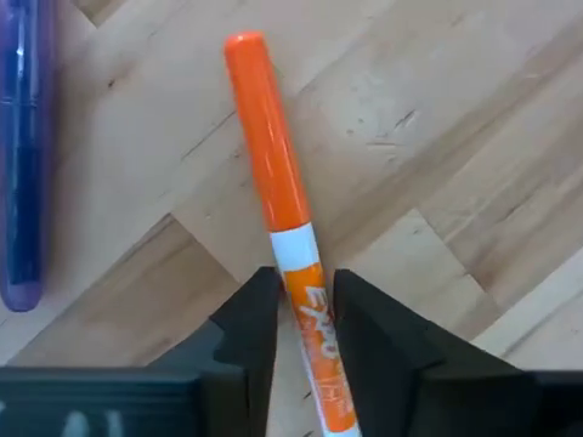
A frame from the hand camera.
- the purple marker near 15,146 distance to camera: 7.3 cm.
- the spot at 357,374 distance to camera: 8.4 cm.
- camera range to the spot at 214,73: 7.7 cm.
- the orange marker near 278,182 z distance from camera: 8.2 cm.
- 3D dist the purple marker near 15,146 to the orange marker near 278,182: 5.2 cm.
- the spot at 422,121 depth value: 8.4 cm.
